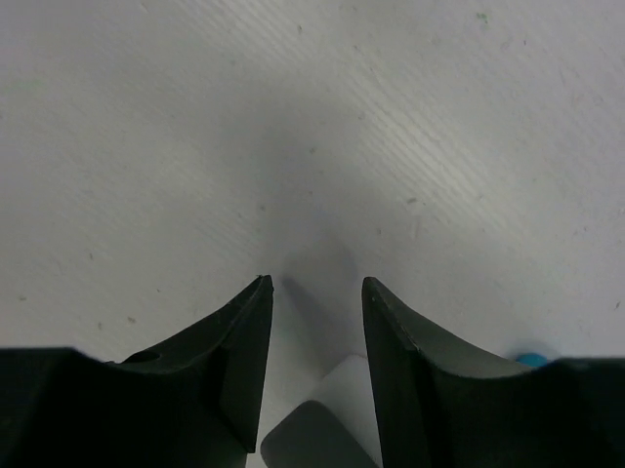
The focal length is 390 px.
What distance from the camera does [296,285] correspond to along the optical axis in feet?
0.54

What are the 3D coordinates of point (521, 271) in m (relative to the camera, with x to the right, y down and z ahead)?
(0.085, 0.013, 0.162)

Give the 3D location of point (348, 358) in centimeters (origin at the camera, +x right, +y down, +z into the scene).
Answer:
(1.3, 5.4, 17.5)

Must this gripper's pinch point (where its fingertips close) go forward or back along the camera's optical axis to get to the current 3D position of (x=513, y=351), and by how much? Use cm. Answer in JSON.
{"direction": "forward", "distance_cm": 2.2}

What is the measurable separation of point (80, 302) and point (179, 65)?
0.368 ft

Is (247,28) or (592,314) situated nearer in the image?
(247,28)

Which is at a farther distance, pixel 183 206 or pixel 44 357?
pixel 183 206

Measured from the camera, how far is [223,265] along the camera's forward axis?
0.540 ft

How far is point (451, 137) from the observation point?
0.15 meters

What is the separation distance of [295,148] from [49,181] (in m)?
0.10

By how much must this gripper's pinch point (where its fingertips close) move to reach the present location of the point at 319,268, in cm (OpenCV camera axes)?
(0.1, -0.6, 1.4)

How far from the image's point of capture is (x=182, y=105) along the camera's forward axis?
0.485ft

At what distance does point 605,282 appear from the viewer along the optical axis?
0.16 meters

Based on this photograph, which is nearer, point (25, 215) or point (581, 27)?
point (581, 27)

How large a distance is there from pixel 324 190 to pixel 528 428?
4.93 inches

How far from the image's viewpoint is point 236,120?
0.15 metres

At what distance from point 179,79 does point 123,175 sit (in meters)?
0.04

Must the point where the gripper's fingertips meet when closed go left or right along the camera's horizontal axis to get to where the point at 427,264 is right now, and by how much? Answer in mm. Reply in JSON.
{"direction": "right", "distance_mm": 46}

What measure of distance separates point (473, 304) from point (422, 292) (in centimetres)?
2.3

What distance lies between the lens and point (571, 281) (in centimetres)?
16.2

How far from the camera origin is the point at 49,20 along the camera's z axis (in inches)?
5.55

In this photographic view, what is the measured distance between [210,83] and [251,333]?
9.8 centimetres

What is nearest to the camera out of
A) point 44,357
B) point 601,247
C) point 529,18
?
point 44,357

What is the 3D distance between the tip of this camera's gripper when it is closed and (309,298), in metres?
0.02

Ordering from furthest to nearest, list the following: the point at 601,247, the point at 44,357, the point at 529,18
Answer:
1. the point at 601,247
2. the point at 529,18
3. the point at 44,357

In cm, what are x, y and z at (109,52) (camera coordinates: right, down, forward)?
(-7.9, -7.1, 14.3)

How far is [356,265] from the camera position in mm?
163
